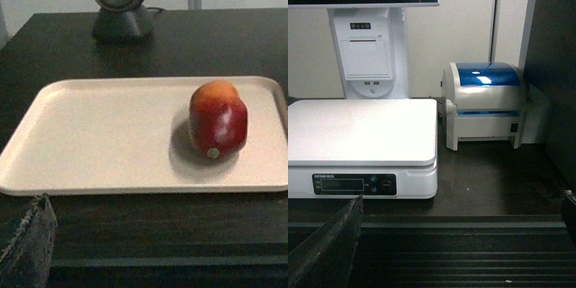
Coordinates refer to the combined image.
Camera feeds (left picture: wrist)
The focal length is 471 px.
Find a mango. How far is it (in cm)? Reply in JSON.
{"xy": [218, 118], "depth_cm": 44.5}
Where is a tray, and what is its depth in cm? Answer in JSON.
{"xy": [87, 144], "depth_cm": 50.4}
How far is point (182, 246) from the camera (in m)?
0.382
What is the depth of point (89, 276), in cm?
39.3
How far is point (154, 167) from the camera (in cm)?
46.5
